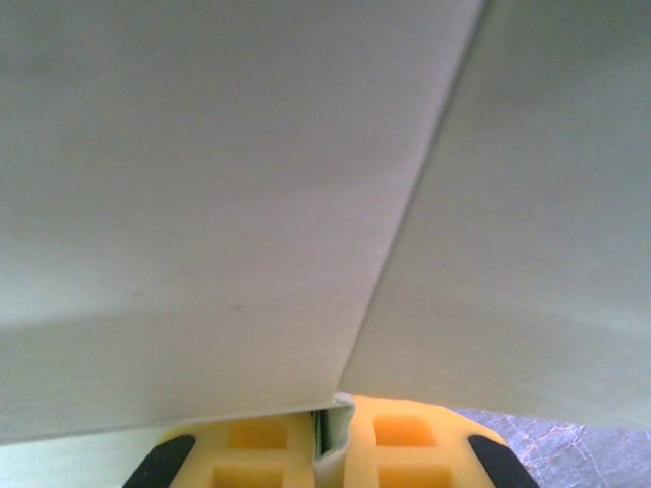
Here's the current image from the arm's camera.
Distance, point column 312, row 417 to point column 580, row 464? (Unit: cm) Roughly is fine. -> roughly 10 cm
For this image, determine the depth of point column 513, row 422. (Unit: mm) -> roughly 110 mm
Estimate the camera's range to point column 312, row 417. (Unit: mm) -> roughly 68 mm
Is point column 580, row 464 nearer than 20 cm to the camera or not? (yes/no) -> yes
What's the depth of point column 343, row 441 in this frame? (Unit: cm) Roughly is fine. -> roughly 6 cm
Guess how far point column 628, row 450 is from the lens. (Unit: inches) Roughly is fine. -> roughly 5 in
